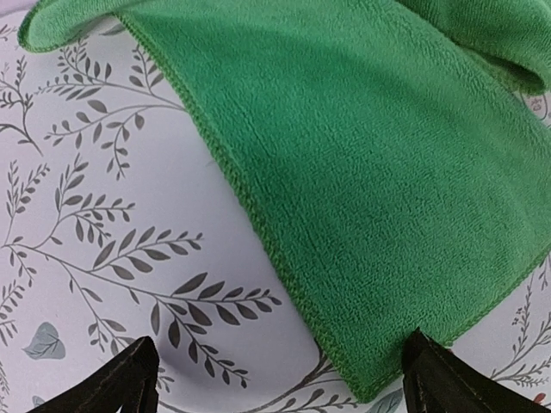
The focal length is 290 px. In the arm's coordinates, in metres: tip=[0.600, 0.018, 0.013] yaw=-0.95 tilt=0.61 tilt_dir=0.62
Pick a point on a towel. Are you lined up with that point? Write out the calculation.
Towel: at (377, 150)
Where the gripper would land if lowered straight down: (280, 351)
Gap right in the picture ~ 0.039 m
Gap up in the picture ~ 0.073 m
Picture right, in the arm's axes = (cos(yaw), sin(yaw)) = (cos(-0.95), sin(-0.95)) = (0.582, -0.813)
Picture up, in the arm's axes = (-sin(yaw), cos(yaw)) = (0.813, 0.582)
Move = gap right * picture right + gap up * picture up = 0.039 * (0.582, -0.813) + 0.073 * (0.813, 0.582) = (0.082, 0.011) m
Target = tip + move = (0.600, 0.018) + (0.082, 0.011) = (0.682, 0.029) m
Distance to move = sqrt(0.082**2 + 0.011**2) = 0.083 m
Lined up (within 0.02 m)? 0.083 >= 0.02, so no
